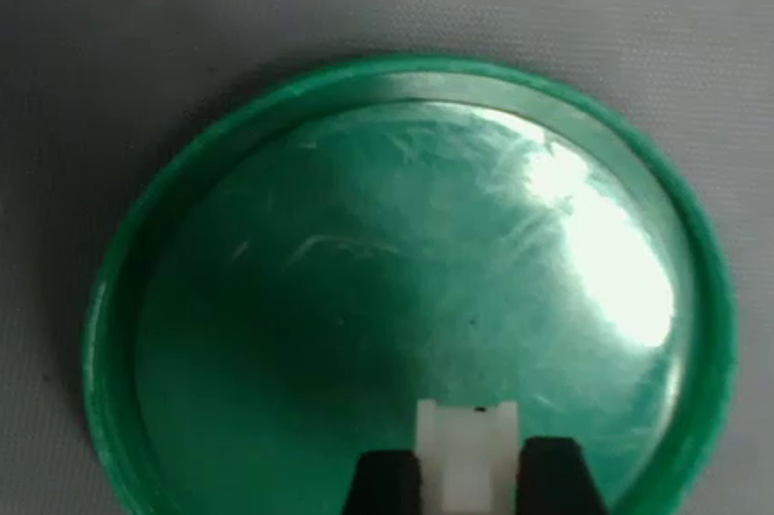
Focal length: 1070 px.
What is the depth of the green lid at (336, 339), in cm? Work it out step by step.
True size ≈ 8.9 cm
Edge pixels: (84, 391), (722, 261)
Apparent size = √((722 - 84)² + (391 - 261)²) = 651 px
Distance from the camera = focal length · true size / apparent size = 1070 · 8.9 / 651 = 14.6 cm
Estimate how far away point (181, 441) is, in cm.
15.2
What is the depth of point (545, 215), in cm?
14.6
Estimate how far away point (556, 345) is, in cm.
15.2
